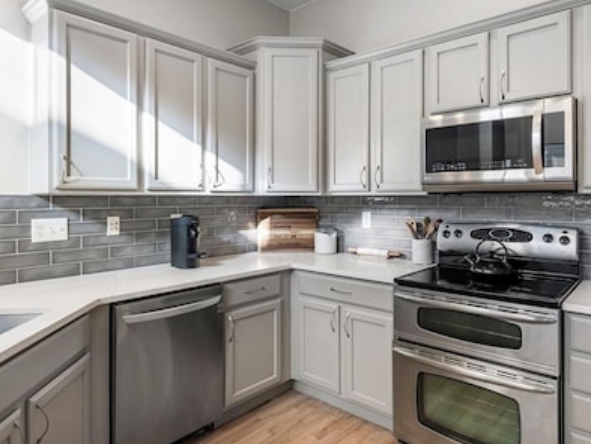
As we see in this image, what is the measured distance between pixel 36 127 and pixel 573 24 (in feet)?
8.93

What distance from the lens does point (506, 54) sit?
218 centimetres

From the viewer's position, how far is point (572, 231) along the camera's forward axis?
2.23 m

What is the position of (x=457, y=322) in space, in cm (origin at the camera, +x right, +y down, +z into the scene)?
(79, 48, 208)

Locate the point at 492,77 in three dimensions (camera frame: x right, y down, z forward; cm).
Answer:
(107, -79, 224)

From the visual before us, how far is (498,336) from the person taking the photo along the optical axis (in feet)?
6.45

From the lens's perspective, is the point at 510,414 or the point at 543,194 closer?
the point at 510,414

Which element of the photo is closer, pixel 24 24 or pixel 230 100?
pixel 24 24

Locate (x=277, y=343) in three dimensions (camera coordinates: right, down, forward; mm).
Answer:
(-111, 772, 2792)

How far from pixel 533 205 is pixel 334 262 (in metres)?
1.25

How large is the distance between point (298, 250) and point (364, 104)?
1286 mm

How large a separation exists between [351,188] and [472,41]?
1173mm

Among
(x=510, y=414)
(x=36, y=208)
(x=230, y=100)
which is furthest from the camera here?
(x=230, y=100)

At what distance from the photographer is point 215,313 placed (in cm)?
240

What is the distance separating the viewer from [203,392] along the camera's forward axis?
2.37 meters

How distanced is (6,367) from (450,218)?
239 cm

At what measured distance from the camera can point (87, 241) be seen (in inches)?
98.9

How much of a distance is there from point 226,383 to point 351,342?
2.47ft

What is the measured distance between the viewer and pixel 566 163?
1.99 m

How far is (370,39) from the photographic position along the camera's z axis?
10.5 ft

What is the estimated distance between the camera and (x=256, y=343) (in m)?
2.67

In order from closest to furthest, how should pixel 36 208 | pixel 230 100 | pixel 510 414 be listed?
pixel 510 414, pixel 36 208, pixel 230 100

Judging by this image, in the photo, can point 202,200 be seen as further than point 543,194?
Yes
